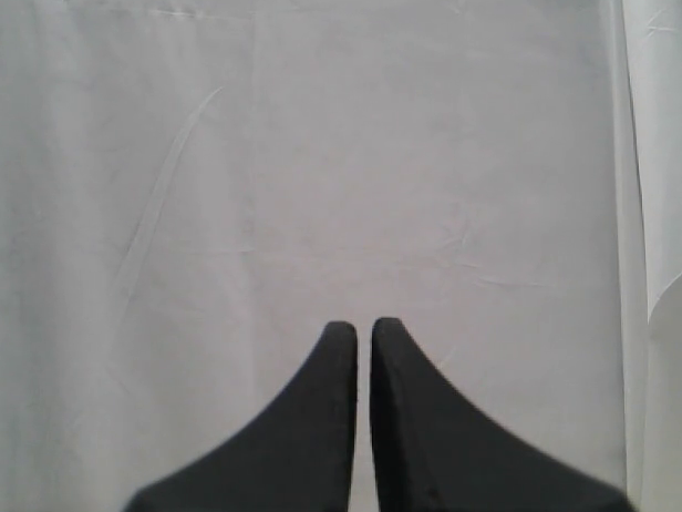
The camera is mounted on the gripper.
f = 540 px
* **the surface at x=441, y=167 distance from the surface at x=630, y=463:** 44 centimetres.
* **the surface at x=123, y=247 distance from the surface at x=485, y=478:** 73 centimetres.
* **the surface at x=379, y=151 distance from the surface at x=42, y=433:** 58 centimetres.
* **farther object (the surface at x=441, y=167 | the surface at x=485, y=478):** The surface at x=441, y=167.
* **measured depth of the surface at x=457, y=94:** 70 centimetres.
* **lens-to-surface at x=123, y=247 distance:** 72 centimetres.
